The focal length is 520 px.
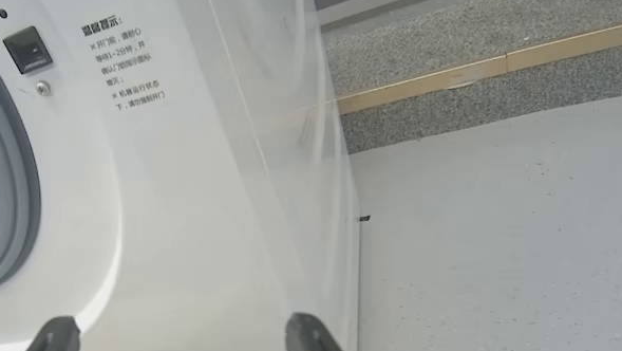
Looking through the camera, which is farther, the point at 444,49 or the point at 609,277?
the point at 444,49

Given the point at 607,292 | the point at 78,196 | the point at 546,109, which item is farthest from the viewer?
the point at 546,109

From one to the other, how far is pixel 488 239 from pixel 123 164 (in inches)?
23.34

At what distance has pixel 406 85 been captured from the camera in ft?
3.25

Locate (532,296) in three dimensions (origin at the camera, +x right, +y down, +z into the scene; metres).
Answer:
(0.256, 0.146, 0.681)

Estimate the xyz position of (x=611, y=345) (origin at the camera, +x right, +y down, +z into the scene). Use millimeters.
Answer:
(307, 179, 603)

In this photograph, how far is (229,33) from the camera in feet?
1.07

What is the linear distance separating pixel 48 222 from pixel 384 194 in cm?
64.0

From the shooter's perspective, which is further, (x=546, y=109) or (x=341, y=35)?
(x=341, y=35)

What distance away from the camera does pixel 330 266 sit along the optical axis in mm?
526

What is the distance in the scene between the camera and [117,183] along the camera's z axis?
12.35 inches

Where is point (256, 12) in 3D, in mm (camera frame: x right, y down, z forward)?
(-41, -114, 392)

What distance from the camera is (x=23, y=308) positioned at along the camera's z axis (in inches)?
16.79

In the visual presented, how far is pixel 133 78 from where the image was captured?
27.5cm

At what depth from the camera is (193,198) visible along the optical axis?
0.32 m

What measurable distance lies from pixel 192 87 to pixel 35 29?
0.319 feet

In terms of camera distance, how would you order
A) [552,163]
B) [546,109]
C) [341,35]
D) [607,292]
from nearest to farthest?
[607,292], [552,163], [546,109], [341,35]

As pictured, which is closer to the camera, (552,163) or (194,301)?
(194,301)

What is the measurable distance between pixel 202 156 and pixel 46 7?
0.367 ft

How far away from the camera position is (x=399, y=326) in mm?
678

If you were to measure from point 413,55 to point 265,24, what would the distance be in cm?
66.4

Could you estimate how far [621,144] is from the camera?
0.89m

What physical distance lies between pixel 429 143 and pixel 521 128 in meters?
0.14
